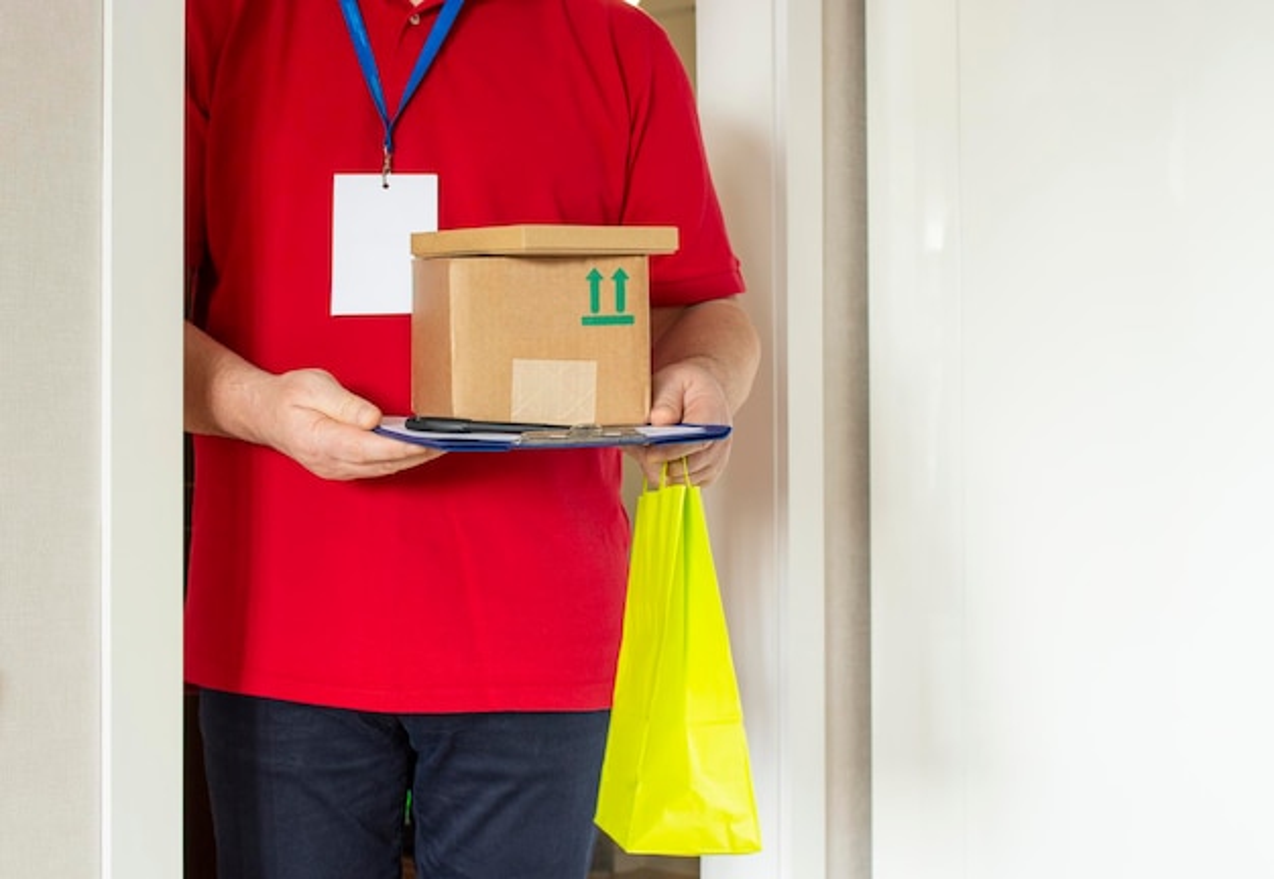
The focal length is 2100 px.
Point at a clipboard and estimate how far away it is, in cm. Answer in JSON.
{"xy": [546, 436], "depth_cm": 155.5}
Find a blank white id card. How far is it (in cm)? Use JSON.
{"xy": [377, 241], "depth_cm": 172.1}
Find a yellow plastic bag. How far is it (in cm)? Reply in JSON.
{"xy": [674, 696], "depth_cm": 172.6}
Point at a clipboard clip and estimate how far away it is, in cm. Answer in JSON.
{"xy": [581, 434], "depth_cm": 158.5}
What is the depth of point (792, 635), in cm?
212.7
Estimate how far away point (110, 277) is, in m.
1.520
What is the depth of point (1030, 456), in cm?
204.7
